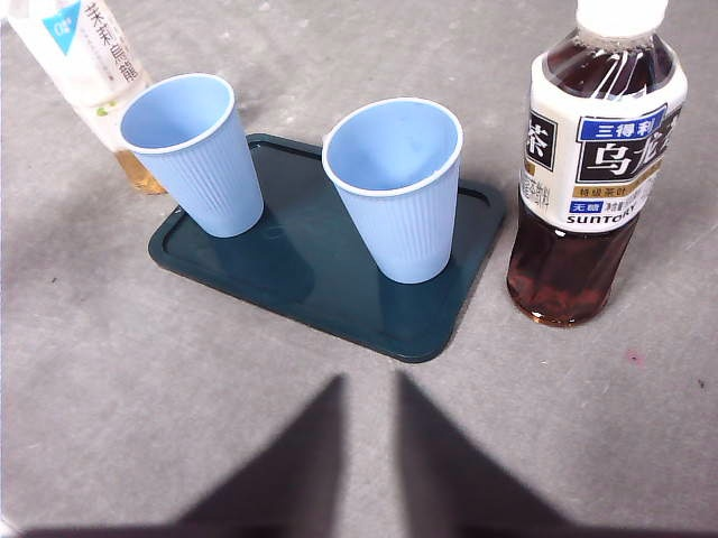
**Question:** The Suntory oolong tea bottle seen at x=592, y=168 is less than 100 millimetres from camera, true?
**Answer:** nope

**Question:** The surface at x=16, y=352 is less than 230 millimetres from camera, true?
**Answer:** nope

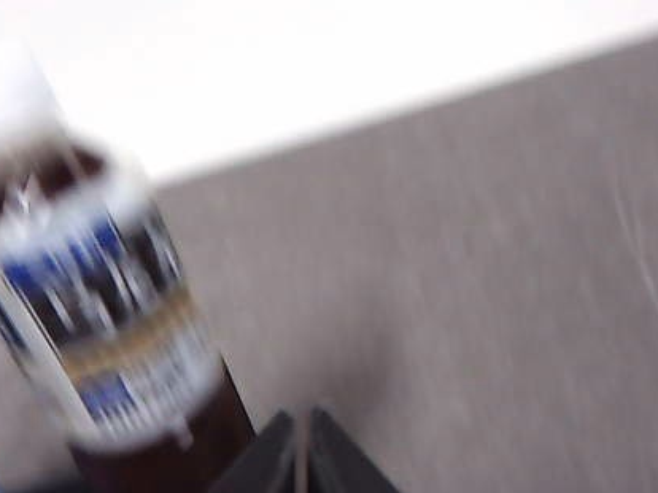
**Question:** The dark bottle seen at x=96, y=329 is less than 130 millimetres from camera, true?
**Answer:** nope

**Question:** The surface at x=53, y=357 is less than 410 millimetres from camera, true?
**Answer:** yep

